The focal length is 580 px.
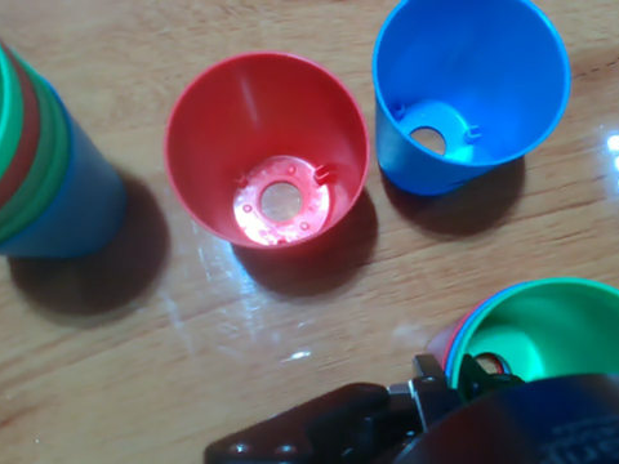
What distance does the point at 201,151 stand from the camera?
25.3cm

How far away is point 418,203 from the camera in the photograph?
30.8 cm

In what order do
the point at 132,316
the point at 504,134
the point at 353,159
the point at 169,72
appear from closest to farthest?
the point at 353,159
the point at 504,134
the point at 132,316
the point at 169,72

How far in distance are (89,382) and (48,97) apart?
0.496 ft

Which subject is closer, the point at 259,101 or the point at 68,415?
the point at 259,101

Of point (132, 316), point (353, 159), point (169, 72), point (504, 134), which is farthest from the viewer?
point (169, 72)

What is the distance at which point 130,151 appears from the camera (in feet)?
1.032

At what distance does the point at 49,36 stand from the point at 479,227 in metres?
0.252

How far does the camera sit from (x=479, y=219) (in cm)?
30.6

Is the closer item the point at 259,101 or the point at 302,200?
the point at 259,101

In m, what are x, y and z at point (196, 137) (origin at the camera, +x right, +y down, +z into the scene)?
(-0.046, -0.039, 0.243)

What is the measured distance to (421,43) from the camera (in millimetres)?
262

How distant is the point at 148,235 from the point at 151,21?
11.8cm

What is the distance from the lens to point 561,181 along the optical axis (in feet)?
1.013

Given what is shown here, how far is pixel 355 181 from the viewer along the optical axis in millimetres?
250

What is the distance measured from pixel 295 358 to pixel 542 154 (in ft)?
0.563

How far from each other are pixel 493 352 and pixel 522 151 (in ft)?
0.296

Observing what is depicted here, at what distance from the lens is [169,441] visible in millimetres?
290

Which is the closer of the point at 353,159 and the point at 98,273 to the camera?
the point at 353,159

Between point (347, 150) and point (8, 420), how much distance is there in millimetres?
209

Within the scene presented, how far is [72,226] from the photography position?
9.53 inches

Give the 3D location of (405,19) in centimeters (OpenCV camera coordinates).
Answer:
(3.9, -8.6, 23.6)

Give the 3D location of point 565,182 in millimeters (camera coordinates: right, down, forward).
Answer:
(139, -27, 309)
